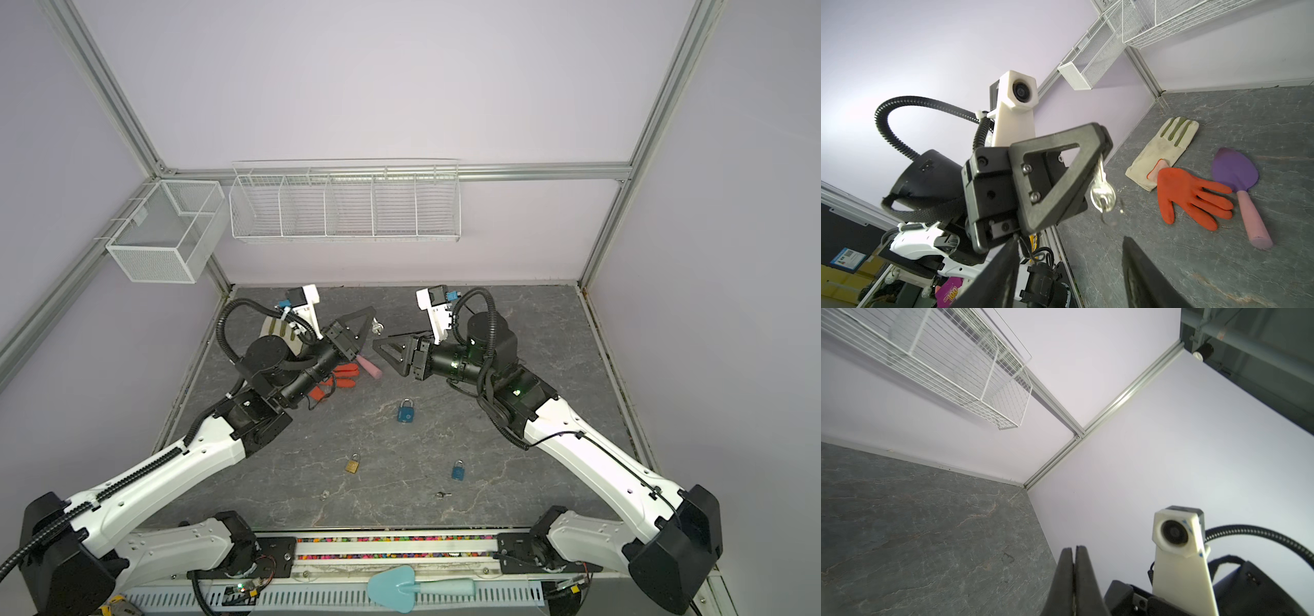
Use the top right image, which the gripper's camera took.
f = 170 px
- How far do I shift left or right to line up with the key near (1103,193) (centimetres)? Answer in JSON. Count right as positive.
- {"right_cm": 2.2}
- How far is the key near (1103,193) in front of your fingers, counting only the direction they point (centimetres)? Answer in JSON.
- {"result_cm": 2.2}
